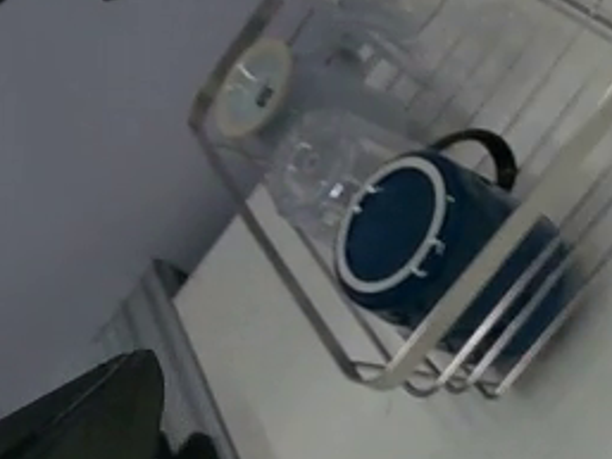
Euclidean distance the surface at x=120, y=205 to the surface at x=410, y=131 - 28.5 centimeters
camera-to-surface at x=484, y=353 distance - 44.8 centimeters
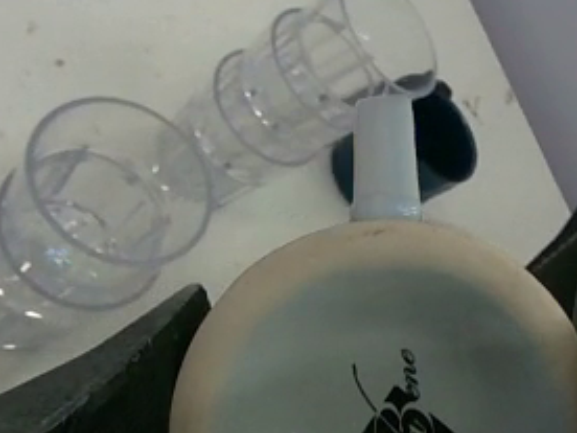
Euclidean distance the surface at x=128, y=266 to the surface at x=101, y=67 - 24.4 centimeters
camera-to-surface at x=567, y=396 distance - 11.2 centimeters
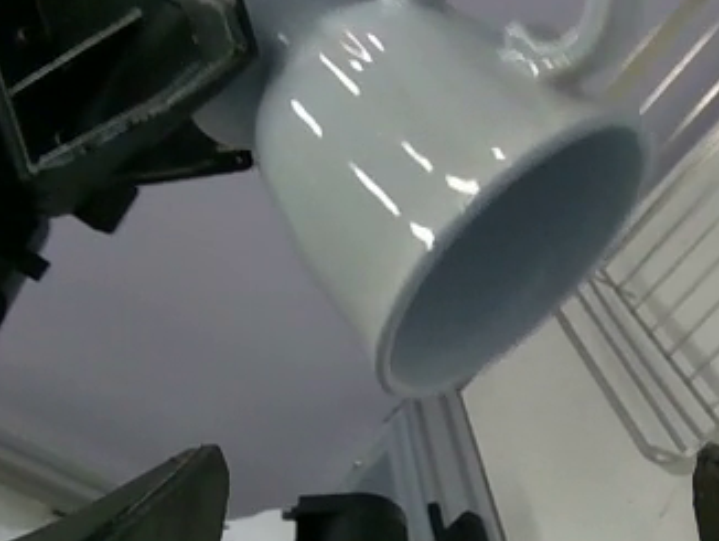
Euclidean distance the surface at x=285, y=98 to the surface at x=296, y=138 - 1.1 centimeters
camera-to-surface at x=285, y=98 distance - 19.6 centimeters
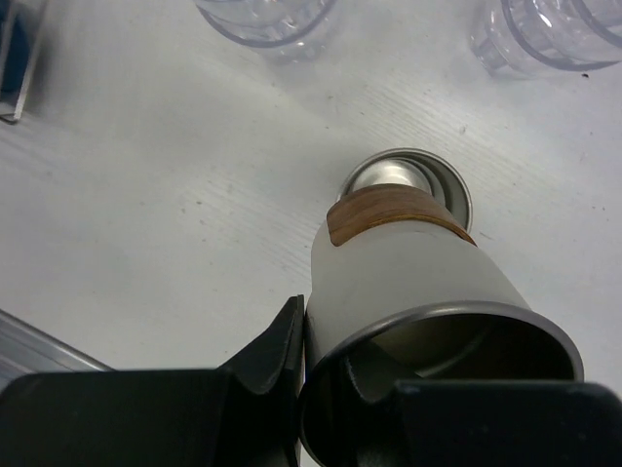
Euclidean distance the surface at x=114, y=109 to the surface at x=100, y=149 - 3.6 centimeters
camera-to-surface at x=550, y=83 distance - 26.7 centimeters
